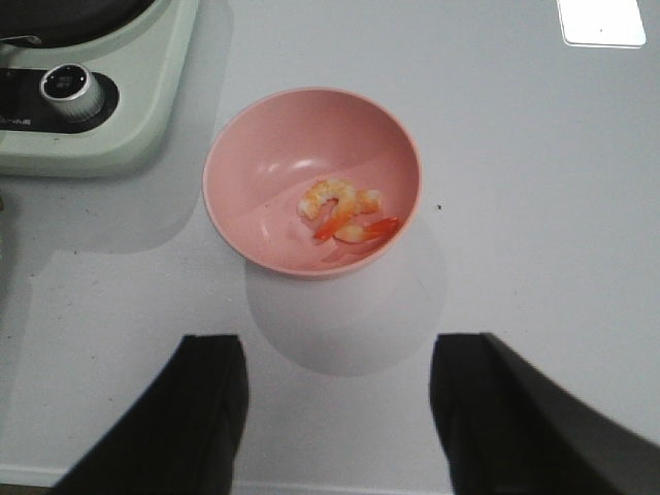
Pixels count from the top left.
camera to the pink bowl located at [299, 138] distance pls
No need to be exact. 36 centimetres
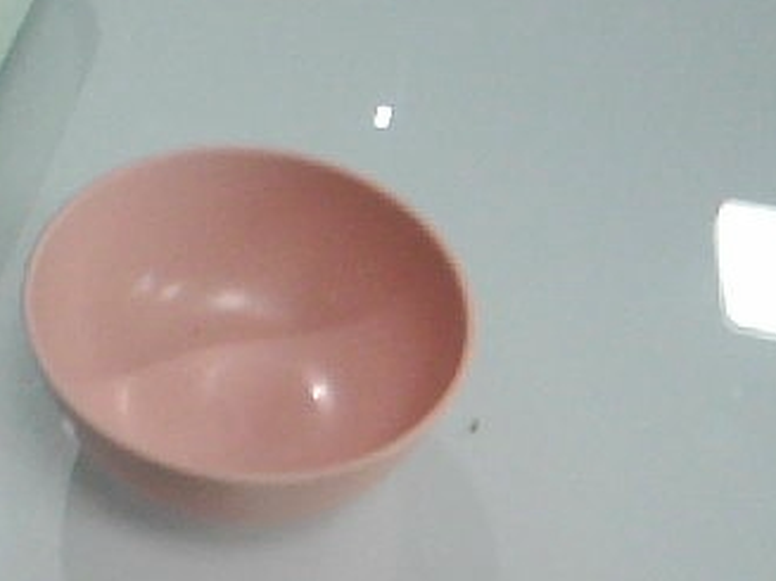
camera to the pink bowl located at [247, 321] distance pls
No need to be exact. 41 centimetres
